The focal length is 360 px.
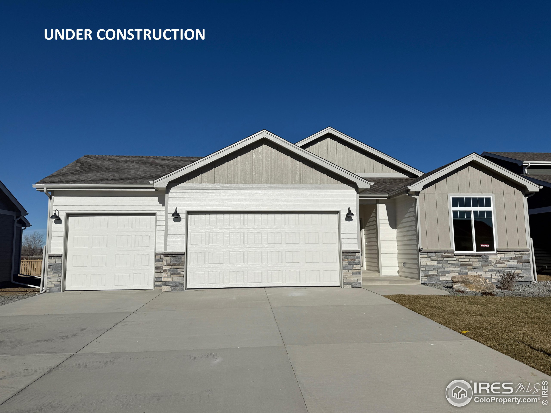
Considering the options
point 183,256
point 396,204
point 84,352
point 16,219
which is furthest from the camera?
point 16,219

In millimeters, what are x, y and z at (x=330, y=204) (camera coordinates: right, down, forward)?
(1821, -83, 12148)

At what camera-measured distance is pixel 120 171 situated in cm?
1344

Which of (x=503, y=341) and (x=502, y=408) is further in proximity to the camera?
(x=503, y=341)

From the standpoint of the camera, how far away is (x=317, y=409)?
3.59 m

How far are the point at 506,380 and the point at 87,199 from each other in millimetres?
12147

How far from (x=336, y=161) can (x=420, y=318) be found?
11.2 metres

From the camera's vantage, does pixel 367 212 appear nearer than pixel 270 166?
No

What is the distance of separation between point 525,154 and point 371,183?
45.7ft

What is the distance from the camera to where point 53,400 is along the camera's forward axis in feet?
12.4

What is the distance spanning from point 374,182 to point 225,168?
7329 millimetres

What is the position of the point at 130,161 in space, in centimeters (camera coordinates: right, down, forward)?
(-610, -191, 1532)

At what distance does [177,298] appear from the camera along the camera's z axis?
10078mm

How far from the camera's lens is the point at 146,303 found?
954 centimetres

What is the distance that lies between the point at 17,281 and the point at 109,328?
510 inches

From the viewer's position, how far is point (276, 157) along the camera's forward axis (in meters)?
12.2

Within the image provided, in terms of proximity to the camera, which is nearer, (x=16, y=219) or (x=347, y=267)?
(x=347, y=267)

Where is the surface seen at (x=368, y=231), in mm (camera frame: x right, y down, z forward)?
(3900, 1032, 15250)

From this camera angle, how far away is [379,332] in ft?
21.0

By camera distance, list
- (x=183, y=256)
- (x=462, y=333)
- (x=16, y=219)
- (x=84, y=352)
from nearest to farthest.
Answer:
(x=84, y=352) < (x=462, y=333) < (x=183, y=256) < (x=16, y=219)

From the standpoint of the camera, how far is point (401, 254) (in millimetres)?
13984

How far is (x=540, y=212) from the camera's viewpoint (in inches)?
662

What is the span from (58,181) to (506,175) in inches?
612
